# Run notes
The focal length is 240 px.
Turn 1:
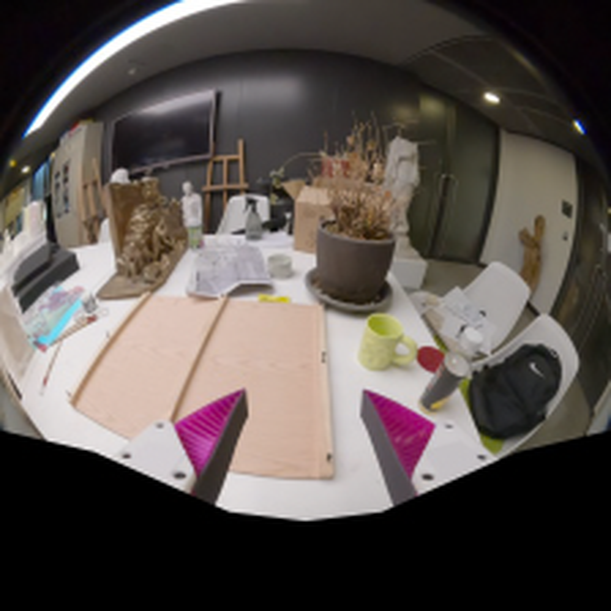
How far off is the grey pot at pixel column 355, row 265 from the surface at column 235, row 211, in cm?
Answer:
157
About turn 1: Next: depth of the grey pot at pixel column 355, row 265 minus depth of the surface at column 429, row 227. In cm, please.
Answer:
-231
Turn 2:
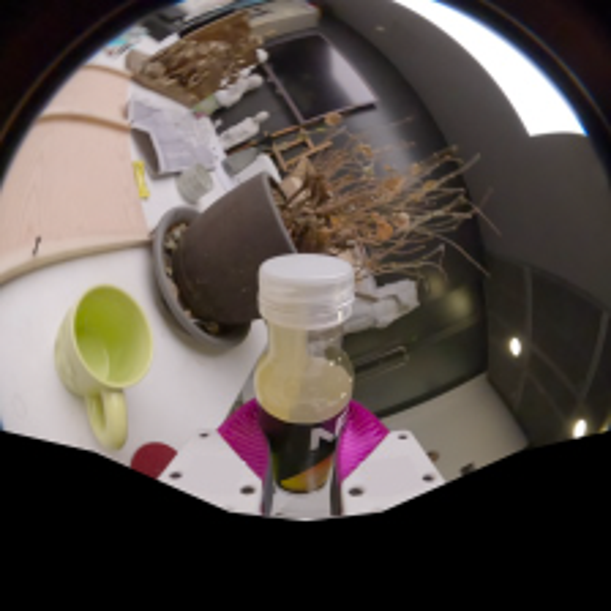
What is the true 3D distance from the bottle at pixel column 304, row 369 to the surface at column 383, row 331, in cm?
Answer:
293
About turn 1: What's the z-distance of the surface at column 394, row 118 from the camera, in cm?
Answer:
198
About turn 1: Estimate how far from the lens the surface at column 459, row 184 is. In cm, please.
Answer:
251
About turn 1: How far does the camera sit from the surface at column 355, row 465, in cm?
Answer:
30
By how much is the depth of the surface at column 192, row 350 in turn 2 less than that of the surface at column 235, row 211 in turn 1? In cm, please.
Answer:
149
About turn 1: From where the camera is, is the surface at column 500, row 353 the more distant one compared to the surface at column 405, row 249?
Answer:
No
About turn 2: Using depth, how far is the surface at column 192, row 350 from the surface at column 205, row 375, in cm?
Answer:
4
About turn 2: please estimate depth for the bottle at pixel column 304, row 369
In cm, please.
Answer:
9
